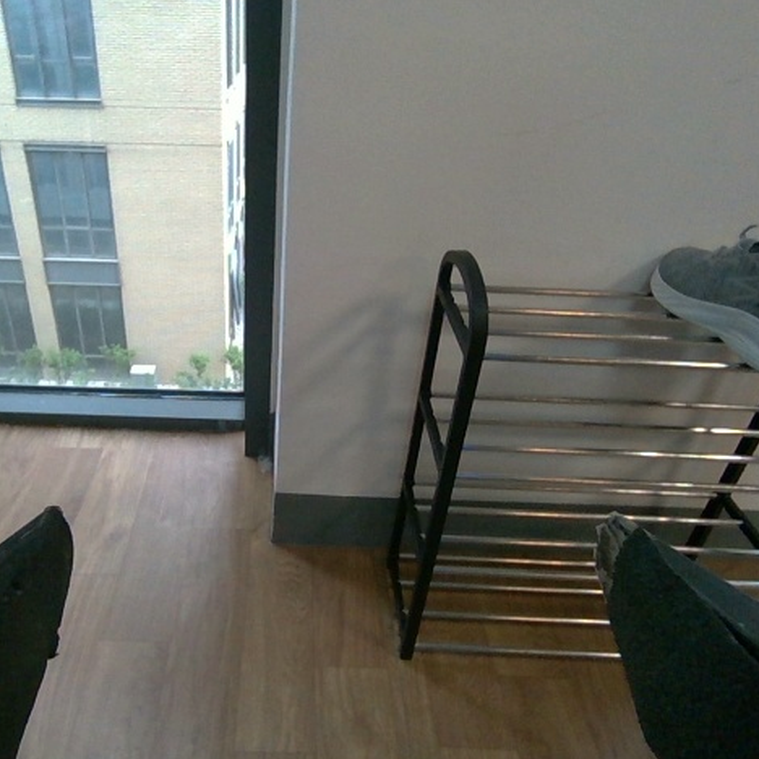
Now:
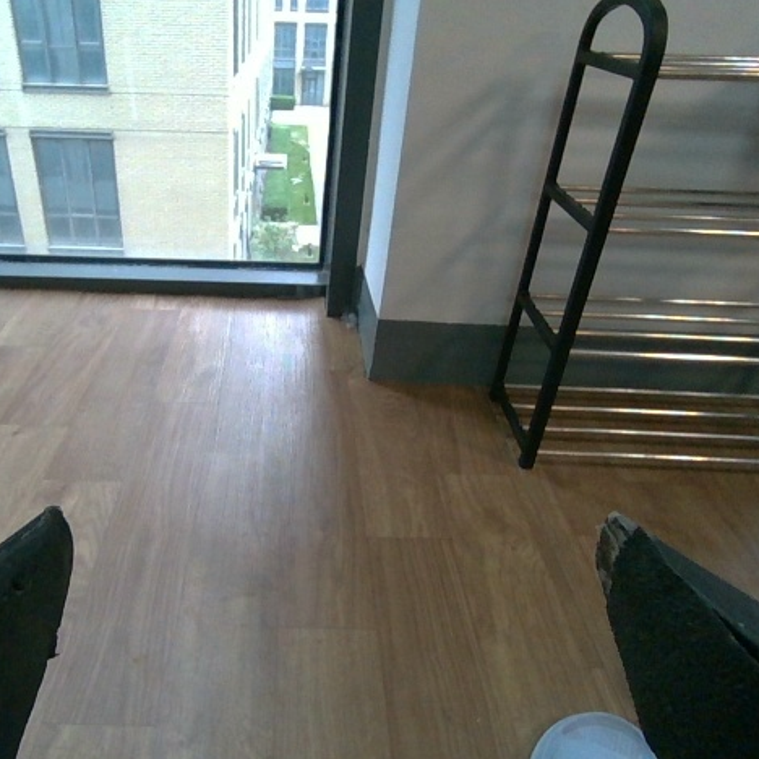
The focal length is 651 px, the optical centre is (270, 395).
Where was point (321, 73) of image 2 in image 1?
hidden
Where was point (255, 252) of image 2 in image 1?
hidden
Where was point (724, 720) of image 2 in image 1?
on the gripper
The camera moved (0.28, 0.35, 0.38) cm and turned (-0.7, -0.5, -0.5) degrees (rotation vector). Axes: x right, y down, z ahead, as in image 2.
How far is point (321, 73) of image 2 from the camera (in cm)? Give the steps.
Match in image 1: hidden, so can't triangulate
Depth ~ 124.2 cm
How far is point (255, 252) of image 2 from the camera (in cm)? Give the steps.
Match in image 1: hidden, so can't triangulate
Depth ~ 142.6 cm
